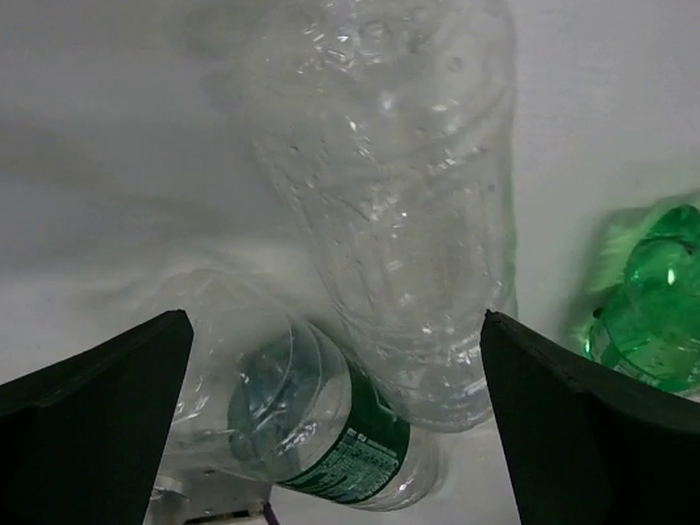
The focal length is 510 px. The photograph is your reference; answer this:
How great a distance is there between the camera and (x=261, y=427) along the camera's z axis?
20.5cm

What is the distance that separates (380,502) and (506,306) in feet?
0.365

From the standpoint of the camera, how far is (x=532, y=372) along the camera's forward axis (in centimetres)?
10.5

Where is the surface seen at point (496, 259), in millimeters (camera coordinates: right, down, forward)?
(65, -2, 227)

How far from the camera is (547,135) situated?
18.3 centimetres

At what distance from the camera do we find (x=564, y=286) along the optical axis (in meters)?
0.262

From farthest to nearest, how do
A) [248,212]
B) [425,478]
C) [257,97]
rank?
1. [425,478]
2. [248,212]
3. [257,97]

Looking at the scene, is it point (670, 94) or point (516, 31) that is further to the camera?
point (670, 94)

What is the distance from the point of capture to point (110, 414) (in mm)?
102

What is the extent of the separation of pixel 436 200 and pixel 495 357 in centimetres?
7.7

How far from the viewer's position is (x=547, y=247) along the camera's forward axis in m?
0.233

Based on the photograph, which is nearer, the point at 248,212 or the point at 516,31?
the point at 516,31

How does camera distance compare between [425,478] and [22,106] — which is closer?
[22,106]

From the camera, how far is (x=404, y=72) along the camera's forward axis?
5.97 inches

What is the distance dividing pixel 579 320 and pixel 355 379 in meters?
0.149

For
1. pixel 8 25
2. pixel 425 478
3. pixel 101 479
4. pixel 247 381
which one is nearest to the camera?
pixel 101 479

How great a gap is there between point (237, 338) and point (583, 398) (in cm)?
16.9

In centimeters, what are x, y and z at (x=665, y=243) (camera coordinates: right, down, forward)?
(13.4, -0.8, 21.5)

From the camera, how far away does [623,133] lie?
192 mm

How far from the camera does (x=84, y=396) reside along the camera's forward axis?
9.2 centimetres

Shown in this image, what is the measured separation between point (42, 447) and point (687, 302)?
0.233 metres

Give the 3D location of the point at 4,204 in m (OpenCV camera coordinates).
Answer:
(-0.104, -0.017, 0.153)

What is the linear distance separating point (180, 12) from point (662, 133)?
17.9 centimetres
